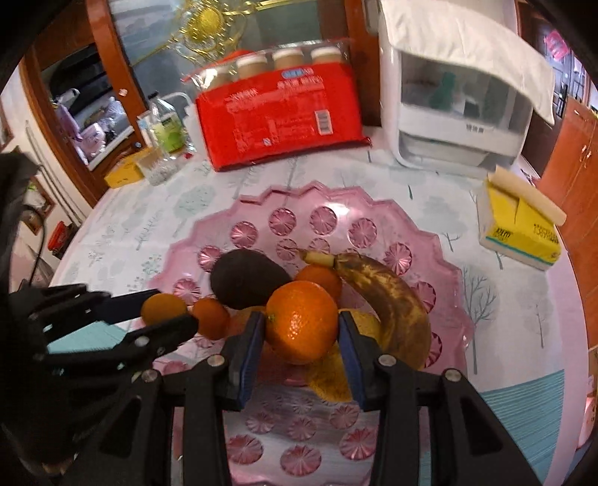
1. How wide should I open the fingers to get around the orange located at column 301, row 320? Reply in plain English.
Approximately 0.036 m.
2. So how far is the lemon located at column 332, row 378 from the orange located at column 301, row 320? Reply in plain English.
0.058 m or so.
3. depth check: the orange located at column 301, row 320 vs the lemon located at column 332, row 378, which is farther
Reply in plain English.
It's the lemon.
